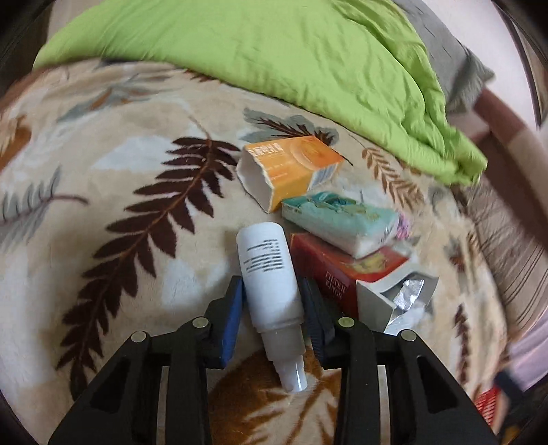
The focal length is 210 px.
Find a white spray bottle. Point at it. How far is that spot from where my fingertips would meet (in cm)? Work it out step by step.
Where the fingertips would meet: pixel (272, 282), depth ≈ 13.1 cm
White spray bottle: pixel (269, 270), depth ≈ 10.3 cm
Forward = object depth − fingertip depth = 10.3 − 13.1 = -2.8 cm
Right of the fingertips ≈ -0.2 cm
Down from the fingertips ≈ -1.3 cm
Distance = √(forward² + right² + down²) = √((-2.8)² + (-0.2)² + (-1.3)²) = 3.1 cm
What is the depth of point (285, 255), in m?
0.109
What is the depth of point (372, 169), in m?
0.287
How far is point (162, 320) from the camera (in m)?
0.091
